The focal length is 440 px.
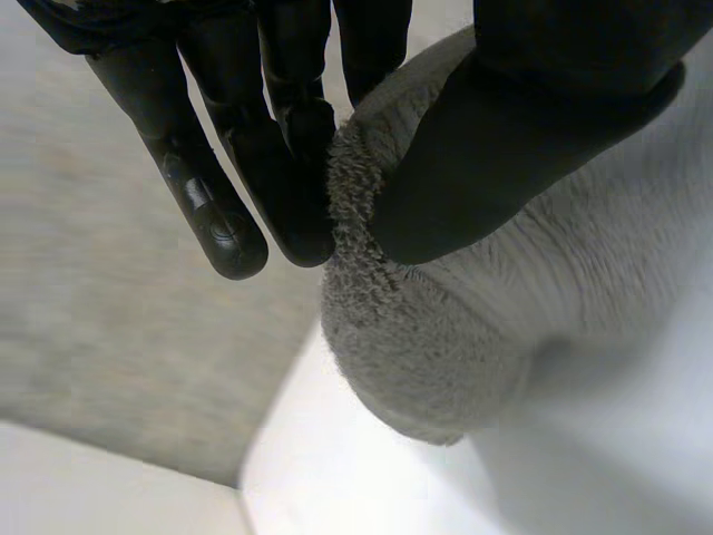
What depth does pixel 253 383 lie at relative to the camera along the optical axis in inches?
26.76

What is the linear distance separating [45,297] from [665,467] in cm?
65.5

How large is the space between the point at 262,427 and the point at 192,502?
149 mm

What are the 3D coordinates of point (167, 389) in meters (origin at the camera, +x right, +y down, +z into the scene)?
(-0.273, 0.170, 0.626)

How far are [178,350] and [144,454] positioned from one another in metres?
0.156

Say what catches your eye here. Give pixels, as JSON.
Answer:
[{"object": "towel", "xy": [446, 333]}]

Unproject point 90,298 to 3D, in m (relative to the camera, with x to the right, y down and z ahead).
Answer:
(-0.352, 0.036, 0.573)

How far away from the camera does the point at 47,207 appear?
54.1 cm

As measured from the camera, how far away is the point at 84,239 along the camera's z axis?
562 mm

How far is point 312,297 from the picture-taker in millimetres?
707

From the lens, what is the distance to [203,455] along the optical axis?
0.658 metres

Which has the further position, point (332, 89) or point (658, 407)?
point (332, 89)

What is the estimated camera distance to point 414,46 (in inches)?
29.08

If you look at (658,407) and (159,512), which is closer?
(658,407)

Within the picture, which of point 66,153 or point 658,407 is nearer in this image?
point 658,407

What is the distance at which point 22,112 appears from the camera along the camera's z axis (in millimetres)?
521

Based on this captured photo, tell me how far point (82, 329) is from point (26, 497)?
0.661ft

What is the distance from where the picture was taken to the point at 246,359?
2.200ft
